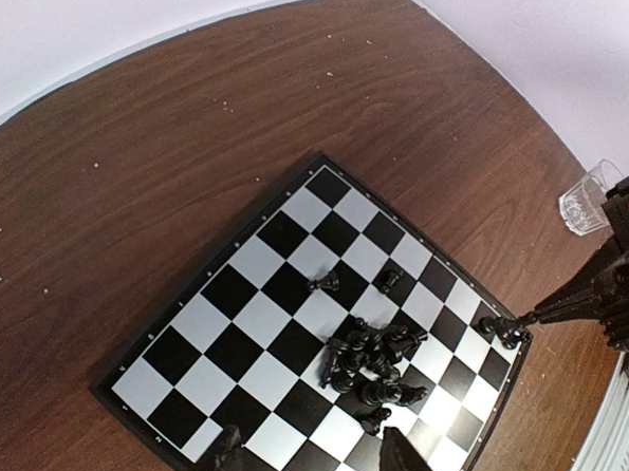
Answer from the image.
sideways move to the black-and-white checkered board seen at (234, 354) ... left: 2.2 in
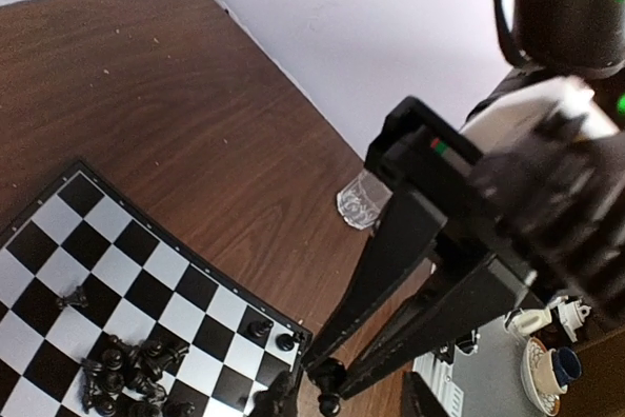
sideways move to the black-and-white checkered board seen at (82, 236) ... left: 8.1 in
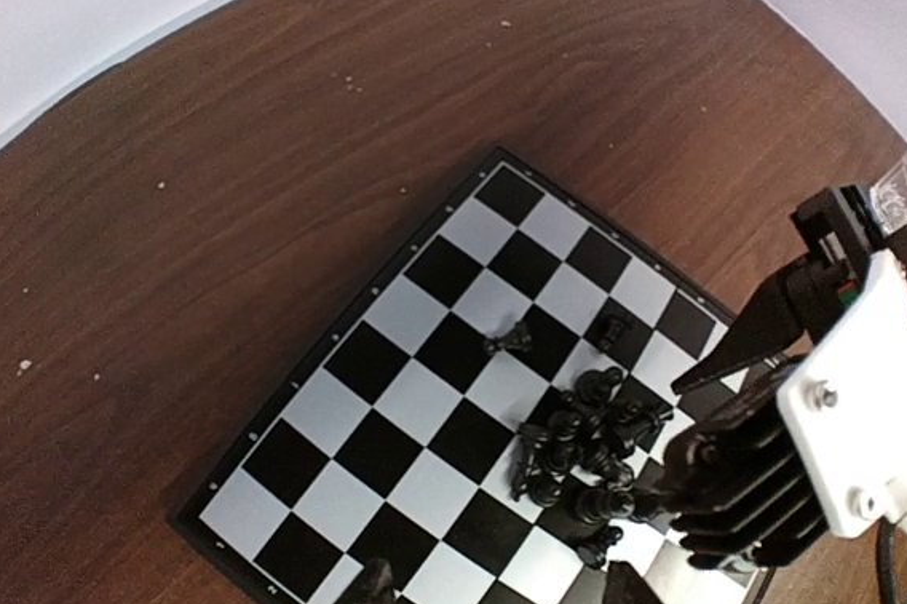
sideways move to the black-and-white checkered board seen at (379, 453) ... left: 2.2 in
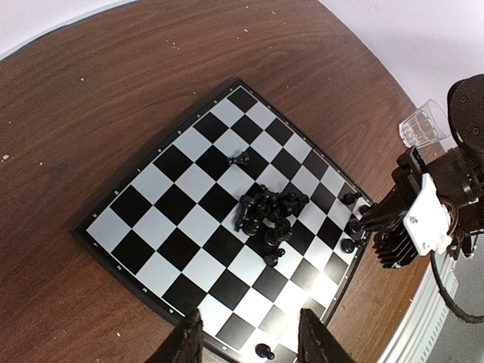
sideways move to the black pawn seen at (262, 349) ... right: 0.5 in
